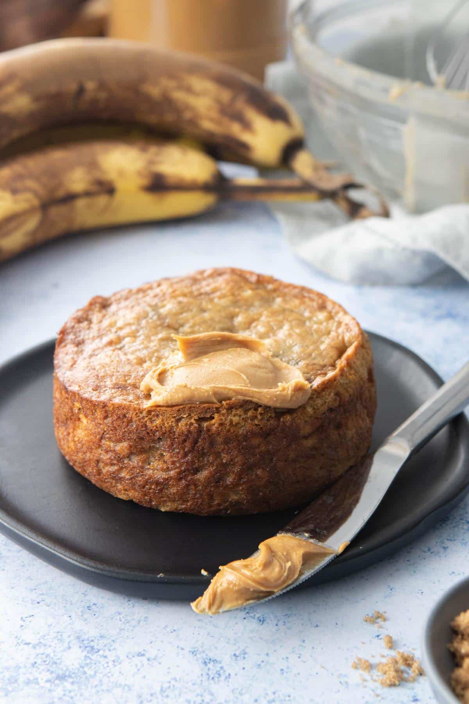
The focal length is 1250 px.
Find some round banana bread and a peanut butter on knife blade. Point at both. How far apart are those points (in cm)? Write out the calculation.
Round banana bread: pixel (225, 429), depth ≈ 41.9 cm
Peanut butter on knife blade: pixel (259, 573), depth ≈ 39.0 cm
Gap in the image plane ≈ 4.5 cm
Depth gap = 41.9 − 39.0 = 2.9 cm
Total distance = √(gap in the image plane² + depth gap²) = √(4.5² + 2.9²) = 5.4 cm
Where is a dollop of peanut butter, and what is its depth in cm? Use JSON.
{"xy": [224, 373], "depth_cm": 42.0}
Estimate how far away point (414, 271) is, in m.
0.623
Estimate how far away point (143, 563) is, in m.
0.408
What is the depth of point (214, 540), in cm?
42.0
